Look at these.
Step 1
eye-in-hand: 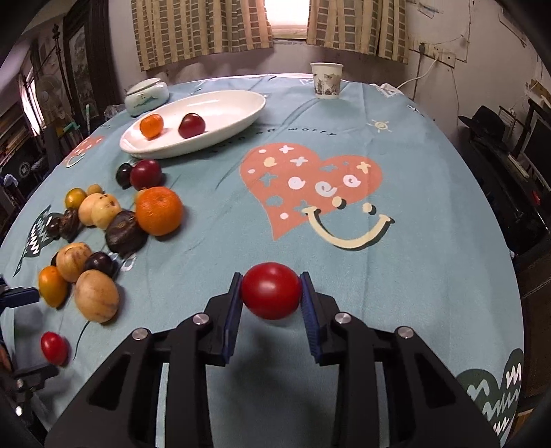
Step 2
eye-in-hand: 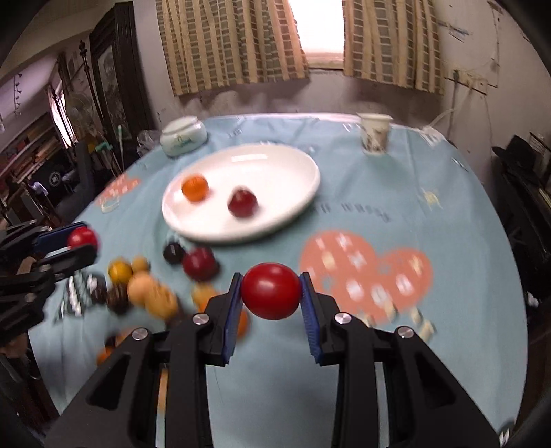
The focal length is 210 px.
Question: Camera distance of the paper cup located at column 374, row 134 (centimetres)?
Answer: ~35.5 cm.

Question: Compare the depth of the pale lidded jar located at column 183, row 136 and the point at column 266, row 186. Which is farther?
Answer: The pale lidded jar located at column 183, row 136.

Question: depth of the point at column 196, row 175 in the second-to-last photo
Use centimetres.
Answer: ~22.5 cm.

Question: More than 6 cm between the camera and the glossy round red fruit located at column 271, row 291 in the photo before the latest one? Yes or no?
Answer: Yes.

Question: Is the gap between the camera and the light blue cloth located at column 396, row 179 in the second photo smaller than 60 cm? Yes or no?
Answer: Yes.

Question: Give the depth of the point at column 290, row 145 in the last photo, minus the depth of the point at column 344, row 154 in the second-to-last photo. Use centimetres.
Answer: 22.2 cm.

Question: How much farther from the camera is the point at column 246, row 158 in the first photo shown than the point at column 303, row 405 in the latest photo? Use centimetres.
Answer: 11.1 cm.

